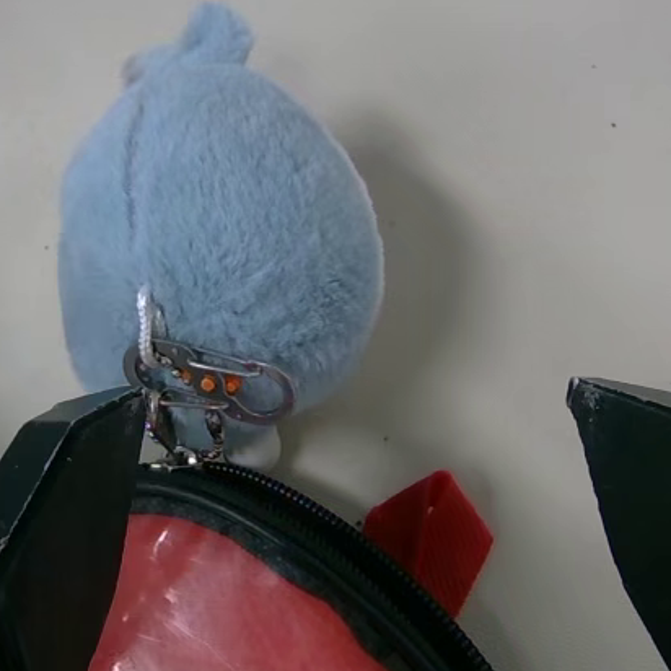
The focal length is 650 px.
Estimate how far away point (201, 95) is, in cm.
12.7
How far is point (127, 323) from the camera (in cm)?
12.0
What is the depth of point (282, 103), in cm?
12.9
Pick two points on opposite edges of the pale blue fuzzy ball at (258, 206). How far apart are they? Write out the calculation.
Real span ≈ 6.7 cm
Endpoints: (61, 188), (374, 218)
Span in pixels = √((374 − 61)² + (218 − 188)²) = 314 px
